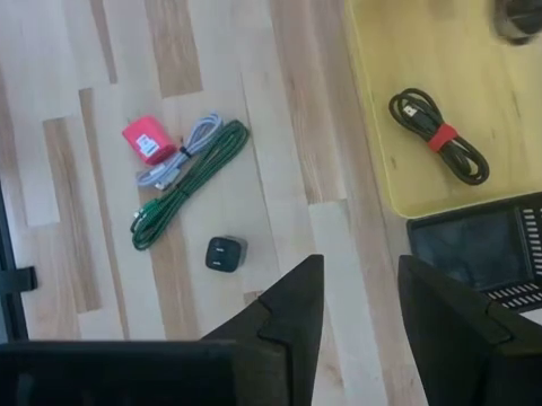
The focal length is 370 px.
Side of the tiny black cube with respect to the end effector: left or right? Easy: left.
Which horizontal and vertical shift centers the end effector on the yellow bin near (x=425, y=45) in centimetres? 9.9cm right and 8.0cm up to line up with the yellow bin.
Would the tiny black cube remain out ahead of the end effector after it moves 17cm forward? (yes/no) Yes.
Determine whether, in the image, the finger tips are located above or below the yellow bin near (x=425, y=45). The finger tips appear below the yellow bin near (x=425, y=45) in the image.
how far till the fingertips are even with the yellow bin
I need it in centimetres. About 35.3cm.
